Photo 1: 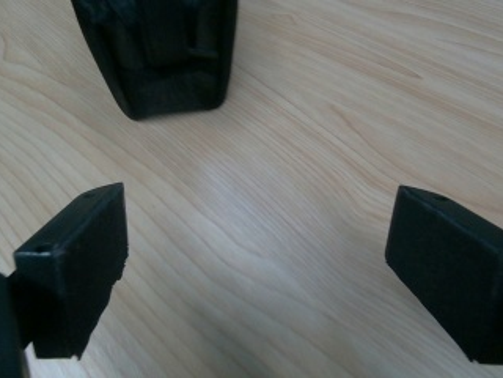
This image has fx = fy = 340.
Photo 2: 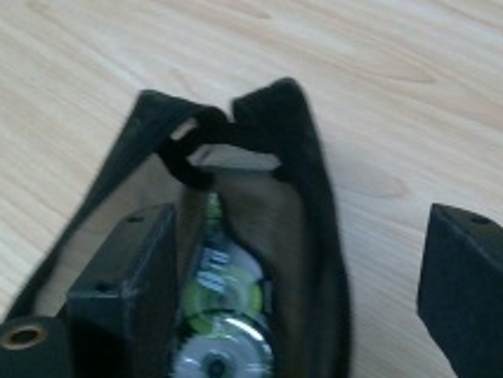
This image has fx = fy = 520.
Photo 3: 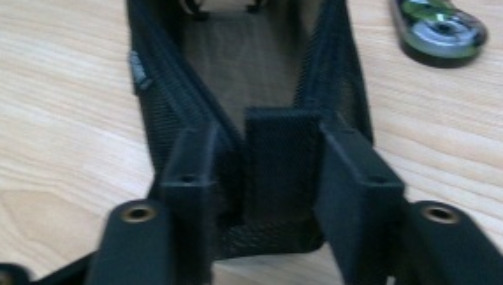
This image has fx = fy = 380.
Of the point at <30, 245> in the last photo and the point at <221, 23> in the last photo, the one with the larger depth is the point at <221, 23> in the last photo.
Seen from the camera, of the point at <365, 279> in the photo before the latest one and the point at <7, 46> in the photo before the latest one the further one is the point at <7, 46> in the photo before the latest one.
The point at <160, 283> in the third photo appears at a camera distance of 0.05 m.
